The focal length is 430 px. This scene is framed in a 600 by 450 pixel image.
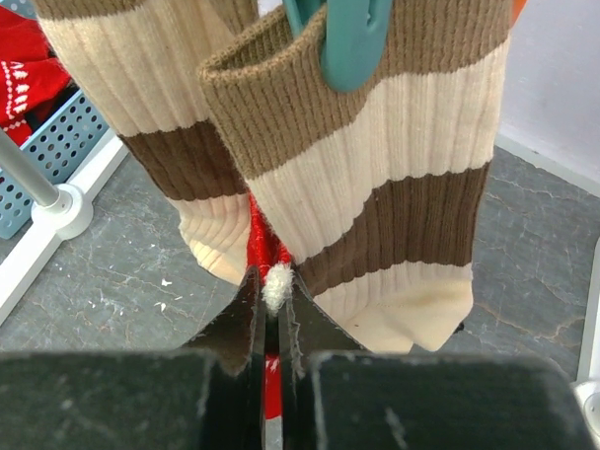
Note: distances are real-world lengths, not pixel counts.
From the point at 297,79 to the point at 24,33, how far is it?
1.775 feet

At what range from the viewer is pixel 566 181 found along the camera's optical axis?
1.555ft

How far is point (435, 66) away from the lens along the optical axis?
120 mm

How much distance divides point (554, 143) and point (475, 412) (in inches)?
21.11

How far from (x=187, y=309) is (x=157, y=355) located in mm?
404

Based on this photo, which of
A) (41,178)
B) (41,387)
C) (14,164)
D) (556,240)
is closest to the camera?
(41,387)

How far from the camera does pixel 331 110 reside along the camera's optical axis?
0.112 metres

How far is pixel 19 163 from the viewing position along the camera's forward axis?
0.365 metres

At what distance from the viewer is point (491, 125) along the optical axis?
0.137 m

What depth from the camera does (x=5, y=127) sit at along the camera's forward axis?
16.78 inches

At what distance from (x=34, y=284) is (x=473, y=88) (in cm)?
46.2

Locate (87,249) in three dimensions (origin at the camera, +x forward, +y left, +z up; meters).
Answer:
(0.450, 0.231, -0.026)

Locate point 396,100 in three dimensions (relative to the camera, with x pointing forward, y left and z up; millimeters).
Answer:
(127, -28, 37)

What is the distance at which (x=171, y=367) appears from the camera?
0.033 meters

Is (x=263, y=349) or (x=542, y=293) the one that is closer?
(x=263, y=349)

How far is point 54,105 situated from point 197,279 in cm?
25.5

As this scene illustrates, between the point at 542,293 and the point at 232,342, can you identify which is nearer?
the point at 232,342

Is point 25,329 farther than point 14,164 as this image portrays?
Yes

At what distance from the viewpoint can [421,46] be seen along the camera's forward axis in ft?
0.382

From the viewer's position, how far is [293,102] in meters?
0.103

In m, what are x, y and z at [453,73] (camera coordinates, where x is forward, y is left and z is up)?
(0.121, -0.043, 0.042)

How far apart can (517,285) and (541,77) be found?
0.693 feet

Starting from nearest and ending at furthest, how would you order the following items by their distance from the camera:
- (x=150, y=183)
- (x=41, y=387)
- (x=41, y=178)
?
1. (x=41, y=387)
2. (x=41, y=178)
3. (x=150, y=183)
